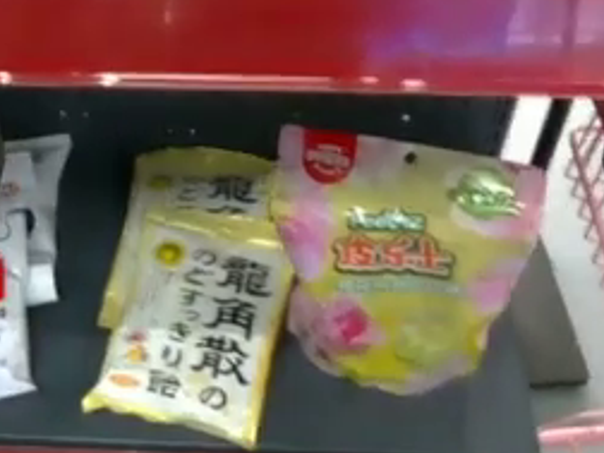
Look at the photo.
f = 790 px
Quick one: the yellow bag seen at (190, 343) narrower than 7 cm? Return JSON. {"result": false}
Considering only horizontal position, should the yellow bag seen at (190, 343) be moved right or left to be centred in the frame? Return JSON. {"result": "right"}
